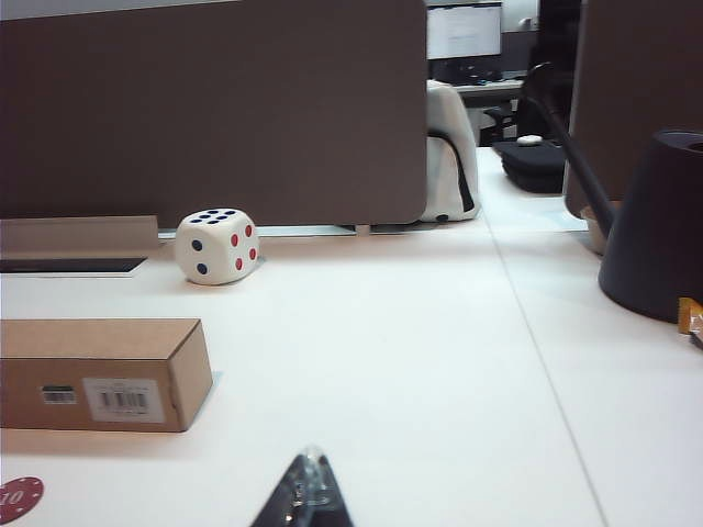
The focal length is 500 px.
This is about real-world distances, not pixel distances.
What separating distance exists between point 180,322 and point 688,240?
46.9cm

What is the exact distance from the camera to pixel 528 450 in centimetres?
35.4

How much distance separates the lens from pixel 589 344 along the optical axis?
0.472m

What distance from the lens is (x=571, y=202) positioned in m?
0.727

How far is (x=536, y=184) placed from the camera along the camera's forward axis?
95.0 cm

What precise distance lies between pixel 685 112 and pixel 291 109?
522 millimetres

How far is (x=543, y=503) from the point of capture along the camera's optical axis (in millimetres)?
313

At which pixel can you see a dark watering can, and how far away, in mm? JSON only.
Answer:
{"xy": [650, 214], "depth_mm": 496}

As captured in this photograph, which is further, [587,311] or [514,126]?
[514,126]

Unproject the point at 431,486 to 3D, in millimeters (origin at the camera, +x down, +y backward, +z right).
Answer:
(148, -329, 48)

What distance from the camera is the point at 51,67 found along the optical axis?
0.719m

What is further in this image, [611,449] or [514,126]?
[514,126]

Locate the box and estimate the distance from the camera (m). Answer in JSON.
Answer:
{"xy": [102, 374], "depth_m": 0.380}

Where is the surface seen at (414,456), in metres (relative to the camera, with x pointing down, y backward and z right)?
(0.137, -0.354, 0.040)

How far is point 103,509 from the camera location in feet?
1.073

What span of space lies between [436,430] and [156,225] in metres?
0.574

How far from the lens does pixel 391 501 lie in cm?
32.0

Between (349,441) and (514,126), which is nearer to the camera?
(349,441)

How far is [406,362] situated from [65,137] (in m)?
0.643

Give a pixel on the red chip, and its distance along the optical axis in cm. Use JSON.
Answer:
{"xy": [19, 500], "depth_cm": 33.5}
